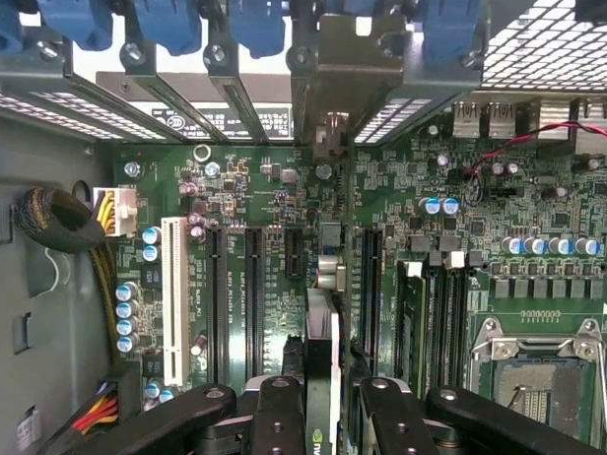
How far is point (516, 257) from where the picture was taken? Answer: about 20.8 centimeters
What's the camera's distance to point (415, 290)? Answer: about 18.7 centimeters
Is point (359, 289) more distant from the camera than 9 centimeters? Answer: yes
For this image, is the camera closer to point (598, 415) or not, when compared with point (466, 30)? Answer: no
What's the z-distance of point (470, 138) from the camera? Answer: about 20.1 centimeters
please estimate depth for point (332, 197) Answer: about 20.5 centimeters
